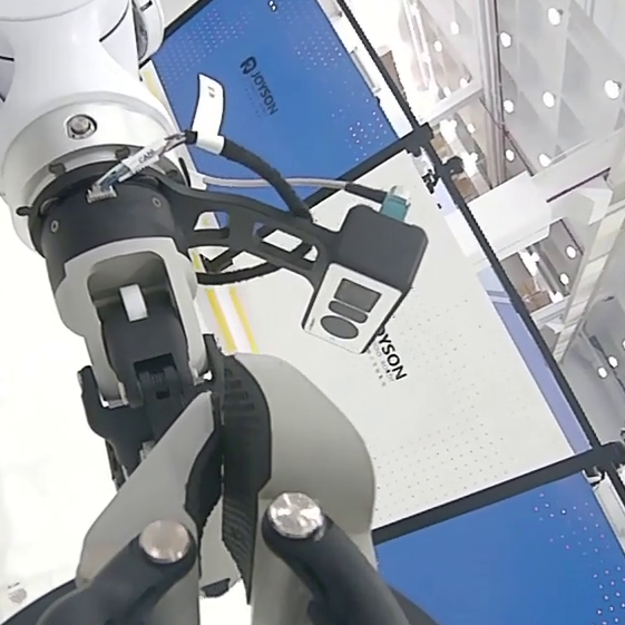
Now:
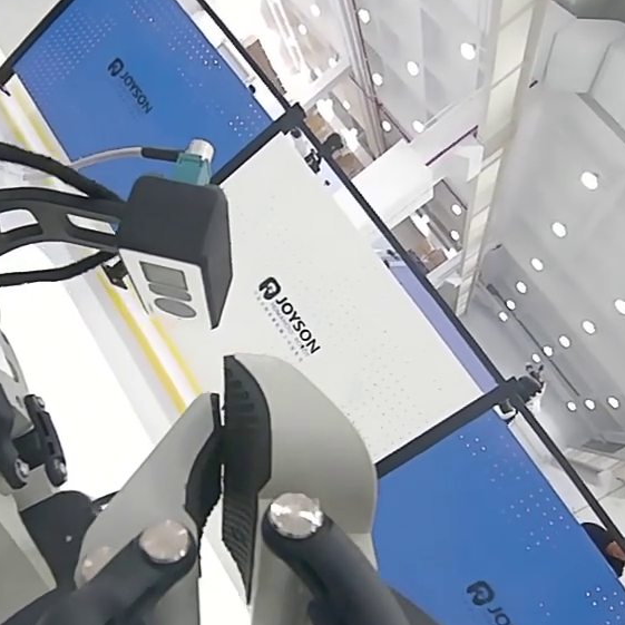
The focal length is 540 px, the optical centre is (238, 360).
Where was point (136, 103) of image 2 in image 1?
[263, 103]
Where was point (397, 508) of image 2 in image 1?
[458, 556]
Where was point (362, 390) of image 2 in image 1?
[440, 423]
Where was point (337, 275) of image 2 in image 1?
[434, 302]
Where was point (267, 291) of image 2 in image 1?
hidden
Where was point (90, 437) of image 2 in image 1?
hidden
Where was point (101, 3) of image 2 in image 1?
[245, 0]
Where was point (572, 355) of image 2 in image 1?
out of view
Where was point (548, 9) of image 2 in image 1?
out of view
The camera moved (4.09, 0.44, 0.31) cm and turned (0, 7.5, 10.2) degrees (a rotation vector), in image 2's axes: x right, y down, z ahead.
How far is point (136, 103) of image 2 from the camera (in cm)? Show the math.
In image 1: (263, 103)
Lens distortion: too large to triangulate
Depth by eye ≈ 205.1 cm
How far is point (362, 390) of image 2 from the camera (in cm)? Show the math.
In image 1: (440, 423)
Lens distortion: small
Without the rotation = (440, 423) rotated by (0, -7.5, -10.2) degrees = (371, 391)
Shift in x = 371 - 362 = 9 px, too small to triangulate
Depth by eye ≈ 208.3 cm
